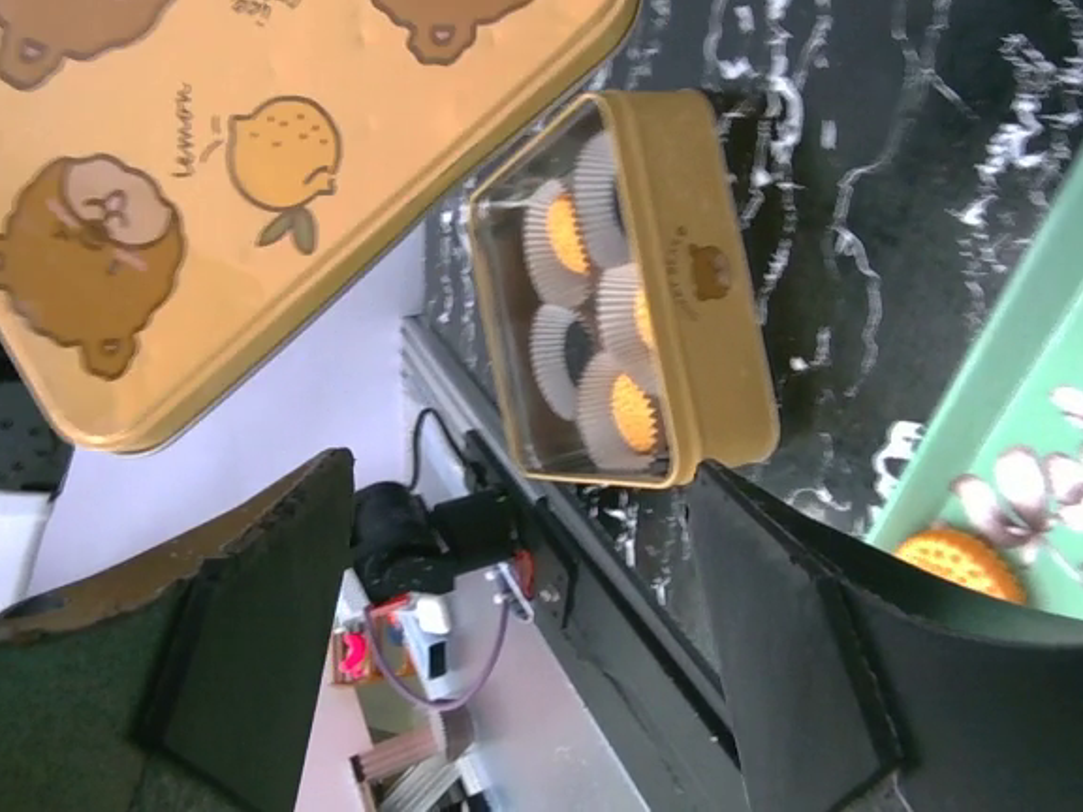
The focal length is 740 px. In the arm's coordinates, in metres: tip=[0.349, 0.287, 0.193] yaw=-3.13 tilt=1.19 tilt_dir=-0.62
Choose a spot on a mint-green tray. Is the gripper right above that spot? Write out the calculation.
Mint-green tray: at (1014, 465)
Spot straight below the gripper: (1028, 357)
Gap right in the picture ≈ -0.001 m
Gap up in the picture ≈ -0.038 m
Picture right, in the arm's axes = (cos(yaw), sin(yaw)) = (cos(-3.13), sin(-3.13)) = (-1.000, -0.012)
Picture up, in the arm's axes = (-sin(yaw), cos(yaw)) = (0.012, -1.000)
Move = gap right × picture right + gap up × picture up = -0.001 × (-1.000, -0.012) + (-0.038) × (0.012, -1.000) = (0.001, 0.038) m
Goal = tip + move = (0.349, 0.287) + (0.001, 0.038) = (0.350, 0.325) m
Distance to move = √(0.001² + 0.038²) = 0.038 m
Lined up (within 0.02 m)? 0.038 ≥ 0.02, so no
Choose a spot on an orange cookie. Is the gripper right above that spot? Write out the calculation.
Orange cookie: at (956, 557)
Spot straight below the gripper: (1028, 357)
Gap right in the picture ≈ -0.010 m
Gap up in the picture ≈ -0.073 m
Picture right, in the arm's axes = (cos(yaw), sin(yaw)) = (cos(-3.13), sin(-3.13)) = (-1.000, -0.012)
Picture up, in the arm's axes = (-sin(yaw), cos(yaw)) = (0.012, -1.000)
Move = gap right × picture right + gap up × picture up = -0.010 × (-1.000, -0.012) + (-0.073) × (0.012, -1.000) = (0.009, 0.073) m
Goal = tip + move = (0.349, 0.287) + (0.009, 0.073) = (0.358, 0.360) m
Distance to move = √(0.009² + 0.073²) = 0.074 m
Lined up (within 0.02 m)? 0.074 ≥ 0.02, so no
